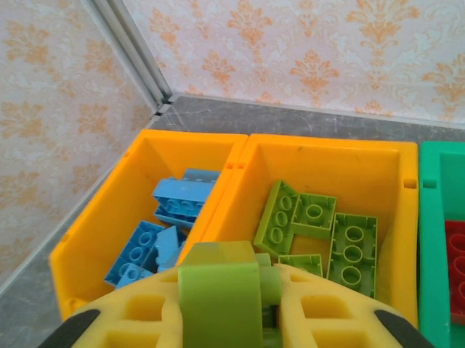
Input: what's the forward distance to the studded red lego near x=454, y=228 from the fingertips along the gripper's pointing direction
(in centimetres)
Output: 8.9
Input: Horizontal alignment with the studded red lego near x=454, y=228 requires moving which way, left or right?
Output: right
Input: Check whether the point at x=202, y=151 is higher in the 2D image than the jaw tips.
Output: yes
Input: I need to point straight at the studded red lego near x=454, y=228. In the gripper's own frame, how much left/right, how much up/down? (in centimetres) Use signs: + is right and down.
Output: (15.1, 4.7)
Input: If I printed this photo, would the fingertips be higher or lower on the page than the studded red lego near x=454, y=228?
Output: lower
